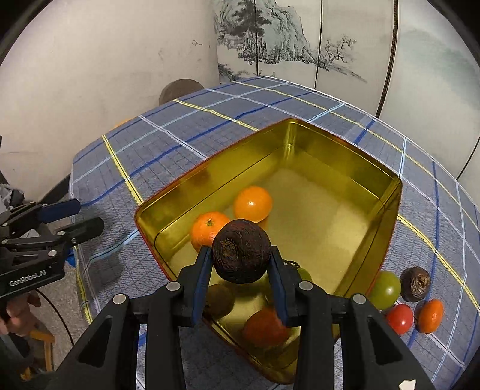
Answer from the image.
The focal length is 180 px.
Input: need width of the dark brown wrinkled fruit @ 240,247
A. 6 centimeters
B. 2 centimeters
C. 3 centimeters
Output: C
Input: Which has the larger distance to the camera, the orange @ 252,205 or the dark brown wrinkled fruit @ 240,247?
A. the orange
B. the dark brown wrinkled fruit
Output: A
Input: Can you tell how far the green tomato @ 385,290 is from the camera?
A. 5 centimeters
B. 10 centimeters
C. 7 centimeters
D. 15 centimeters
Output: B
